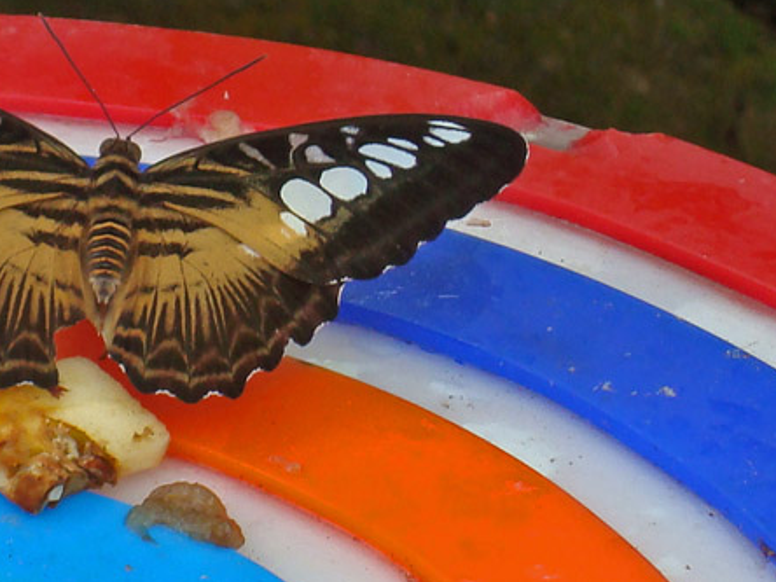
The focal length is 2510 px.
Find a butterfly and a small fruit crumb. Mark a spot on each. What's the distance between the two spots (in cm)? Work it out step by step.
Butterfly: at (116, 217), depth ≈ 25.7 cm
Small fruit crumb: at (187, 514), depth ≈ 23.5 cm
Offset across the image ≈ 2.9 cm
Depth offset = 25.7 - 23.5 = 2.2 cm
Distance = √(offset across the image² + depth offset²) = √(2.9² + 2.2²) = 3.6 cm
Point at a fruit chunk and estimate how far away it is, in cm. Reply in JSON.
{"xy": [51, 436], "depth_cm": 24.1}
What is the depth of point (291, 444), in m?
0.246
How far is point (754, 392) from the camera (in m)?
0.251
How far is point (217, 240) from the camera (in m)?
0.257
